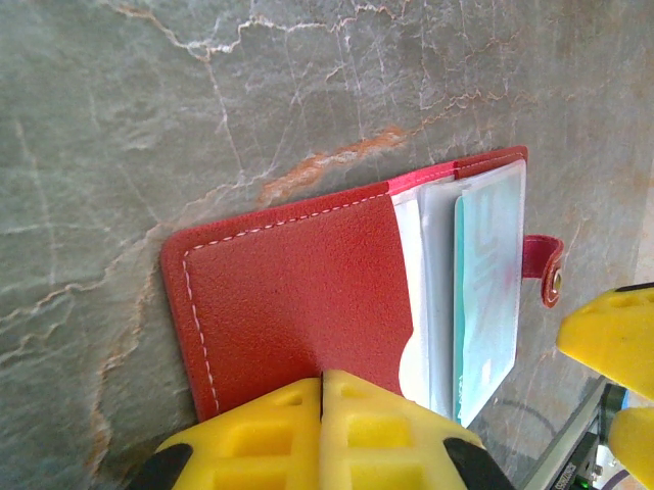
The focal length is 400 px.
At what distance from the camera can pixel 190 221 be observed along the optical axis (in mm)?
73

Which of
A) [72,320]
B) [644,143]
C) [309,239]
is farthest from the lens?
[644,143]

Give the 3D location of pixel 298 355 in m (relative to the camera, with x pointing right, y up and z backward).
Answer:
(-0.005, -0.024, -0.088)

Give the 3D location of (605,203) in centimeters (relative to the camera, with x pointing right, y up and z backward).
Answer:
(23.0, 3.4, -32.3)

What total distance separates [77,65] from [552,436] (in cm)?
36.0

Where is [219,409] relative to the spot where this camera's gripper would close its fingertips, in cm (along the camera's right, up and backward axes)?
(-2.1, 0.3, 1.6)

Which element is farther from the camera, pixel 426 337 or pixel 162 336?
pixel 426 337

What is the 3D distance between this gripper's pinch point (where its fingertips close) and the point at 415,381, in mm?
42

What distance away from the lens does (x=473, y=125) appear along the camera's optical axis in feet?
0.475

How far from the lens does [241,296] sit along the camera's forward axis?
7.7 centimetres

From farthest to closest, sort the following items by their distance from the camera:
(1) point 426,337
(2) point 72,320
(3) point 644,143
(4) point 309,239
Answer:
(3) point 644,143, (1) point 426,337, (4) point 309,239, (2) point 72,320

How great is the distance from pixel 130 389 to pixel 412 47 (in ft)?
0.358

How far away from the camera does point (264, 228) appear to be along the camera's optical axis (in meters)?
0.080

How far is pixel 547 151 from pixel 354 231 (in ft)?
0.527

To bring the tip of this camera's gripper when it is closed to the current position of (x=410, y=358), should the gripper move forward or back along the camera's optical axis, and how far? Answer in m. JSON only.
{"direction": "forward", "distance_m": 0.026}

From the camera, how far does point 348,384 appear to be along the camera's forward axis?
0.274 ft

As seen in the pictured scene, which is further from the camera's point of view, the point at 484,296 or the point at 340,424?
the point at 484,296

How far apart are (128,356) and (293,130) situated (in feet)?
0.180

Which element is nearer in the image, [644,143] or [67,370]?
[67,370]

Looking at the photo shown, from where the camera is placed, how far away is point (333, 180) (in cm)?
9.8

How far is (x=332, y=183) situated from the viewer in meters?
0.097

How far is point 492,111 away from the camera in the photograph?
15.3 cm

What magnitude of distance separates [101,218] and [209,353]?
0.100 ft

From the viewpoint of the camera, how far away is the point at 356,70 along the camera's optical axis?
0.322ft

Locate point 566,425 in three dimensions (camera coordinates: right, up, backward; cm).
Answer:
(20.6, -15.1, -33.5)

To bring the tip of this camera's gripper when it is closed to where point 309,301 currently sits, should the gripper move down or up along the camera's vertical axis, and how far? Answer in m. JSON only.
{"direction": "up", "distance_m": 0.023}

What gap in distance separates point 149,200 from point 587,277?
0.339 m
